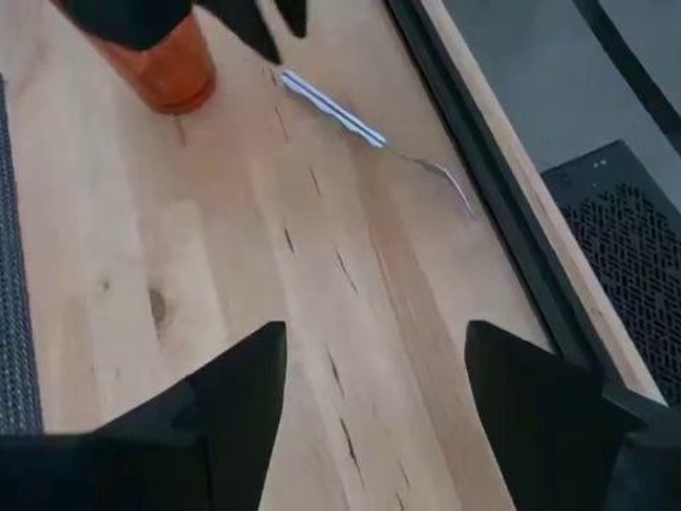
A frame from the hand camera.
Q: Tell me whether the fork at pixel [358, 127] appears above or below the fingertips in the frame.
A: above
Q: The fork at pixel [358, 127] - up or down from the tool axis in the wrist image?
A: up
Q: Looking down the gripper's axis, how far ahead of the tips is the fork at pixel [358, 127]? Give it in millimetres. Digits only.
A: 248
